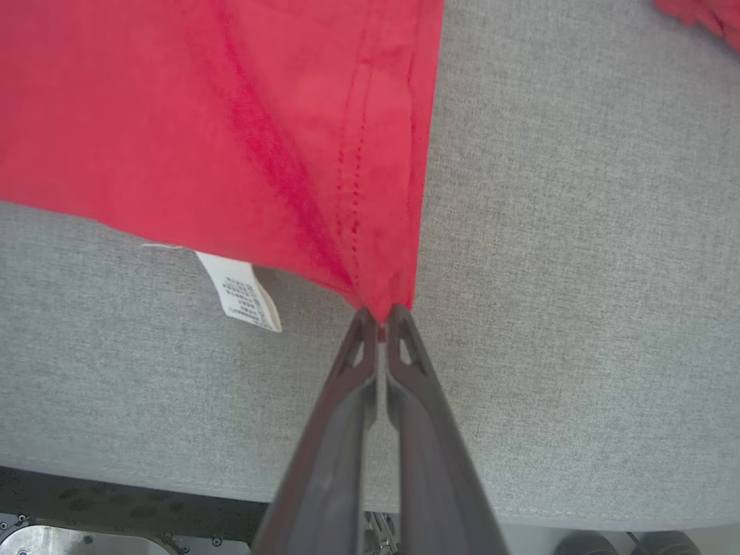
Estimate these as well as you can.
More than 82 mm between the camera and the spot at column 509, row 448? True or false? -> true
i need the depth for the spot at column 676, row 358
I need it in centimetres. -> 15 cm
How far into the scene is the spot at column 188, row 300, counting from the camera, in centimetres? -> 14 cm
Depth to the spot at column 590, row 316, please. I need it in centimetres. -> 15 cm
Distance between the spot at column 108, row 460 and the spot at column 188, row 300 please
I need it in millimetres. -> 75 mm
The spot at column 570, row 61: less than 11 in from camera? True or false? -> true
